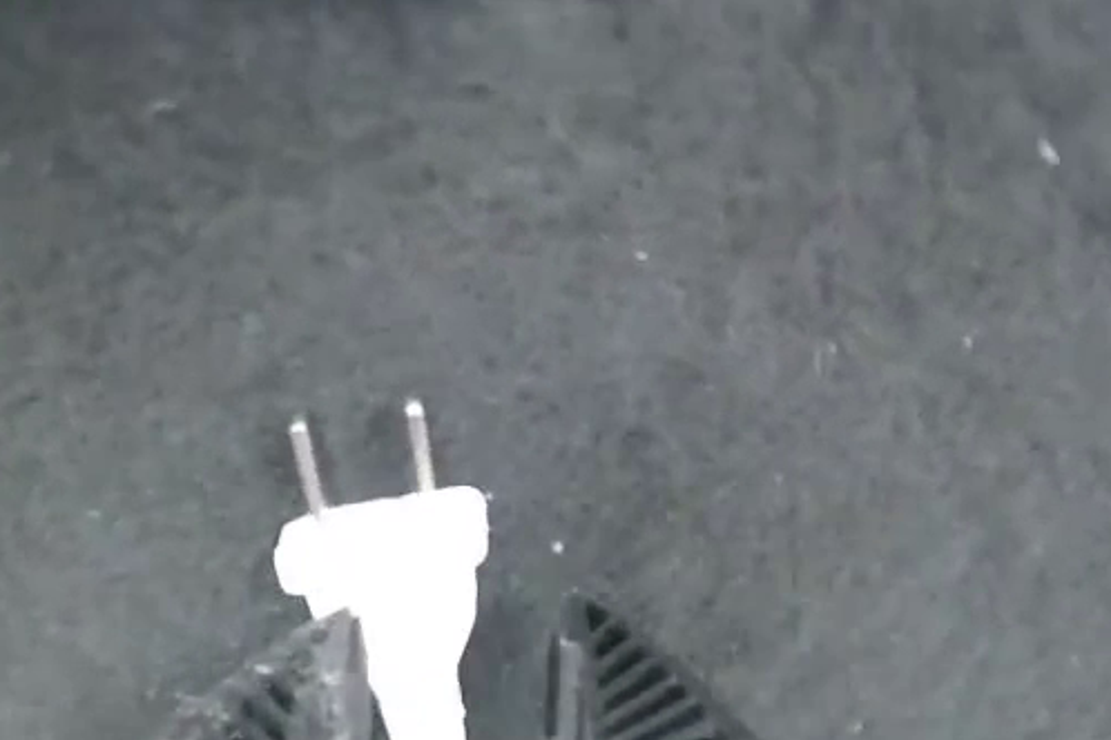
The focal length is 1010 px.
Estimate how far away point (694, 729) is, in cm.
10.1
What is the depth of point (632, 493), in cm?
12.8
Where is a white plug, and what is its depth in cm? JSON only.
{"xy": [395, 560], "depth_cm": 11.9}
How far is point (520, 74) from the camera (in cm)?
10.9
